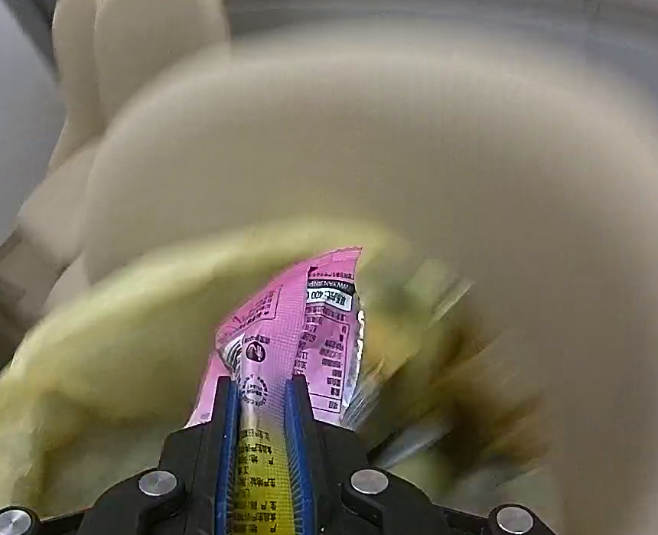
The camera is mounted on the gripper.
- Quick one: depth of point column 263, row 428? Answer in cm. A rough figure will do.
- 11 cm
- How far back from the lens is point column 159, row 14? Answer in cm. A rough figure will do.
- 63 cm
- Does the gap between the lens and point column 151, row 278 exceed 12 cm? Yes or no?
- yes
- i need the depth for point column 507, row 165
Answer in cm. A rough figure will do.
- 16 cm
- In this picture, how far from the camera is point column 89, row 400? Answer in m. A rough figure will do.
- 0.18 m
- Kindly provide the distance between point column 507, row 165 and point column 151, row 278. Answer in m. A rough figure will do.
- 0.15 m
